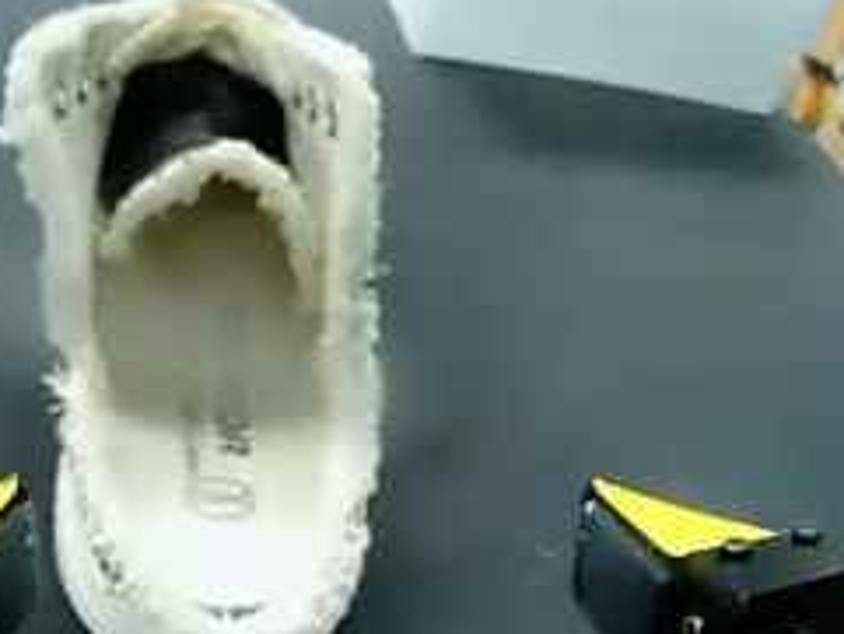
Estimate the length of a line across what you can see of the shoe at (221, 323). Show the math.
Real size ≈ 7.4 cm
Opposite edges: (55, 351), (376, 298)
Apparent size = √((376 − 55)² + (351 − 298)²) = 325 px
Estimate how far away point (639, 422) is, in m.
0.244
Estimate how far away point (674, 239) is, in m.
0.330
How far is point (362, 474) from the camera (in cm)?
15.8
